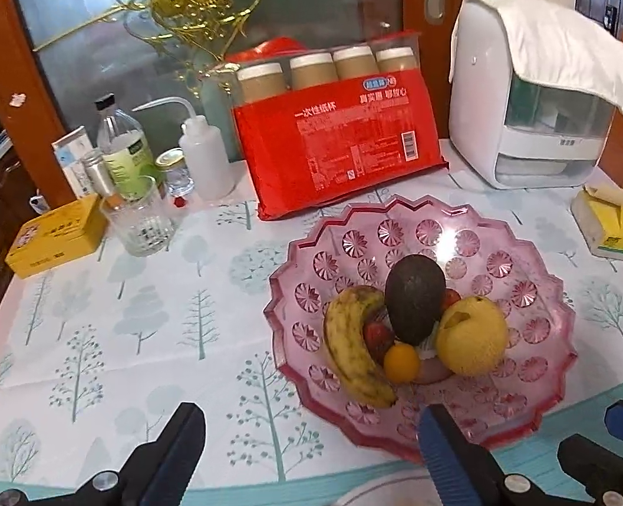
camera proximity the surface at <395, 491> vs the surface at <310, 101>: the surface at <395, 491>
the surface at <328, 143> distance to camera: 444 mm
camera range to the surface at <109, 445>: 282 mm
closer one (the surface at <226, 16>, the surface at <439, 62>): the surface at <226, 16>
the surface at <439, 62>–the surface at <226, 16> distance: 354 mm
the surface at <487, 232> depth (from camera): 359 mm
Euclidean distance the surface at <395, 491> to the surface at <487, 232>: 274 mm
